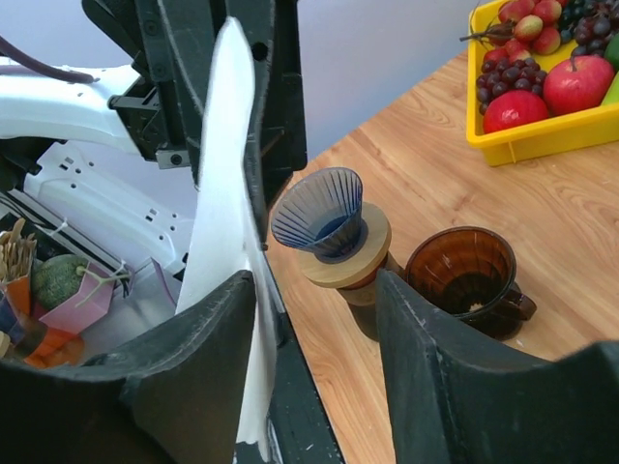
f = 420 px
Measured from the camera, the farther of the point at (542, 84) and the point at (73, 274) is the point at (73, 274).
In this image, the depth of the point at (456, 209) is roughly 54.9 cm.
Of the point at (397, 281) and the point at (75, 364), the one farther from the camera is the point at (75, 364).
From where the picture was taken, the point at (451, 273) is about 44.4 cm away.
The distance from the camera to the point at (336, 50) is 76.2 cm.
The real-world distance between the point at (451, 273) and the point at (75, 364) is approximately 73.8 cm.
The distance from the point at (397, 281) to the point at (73, 274) is 86.1 cm.
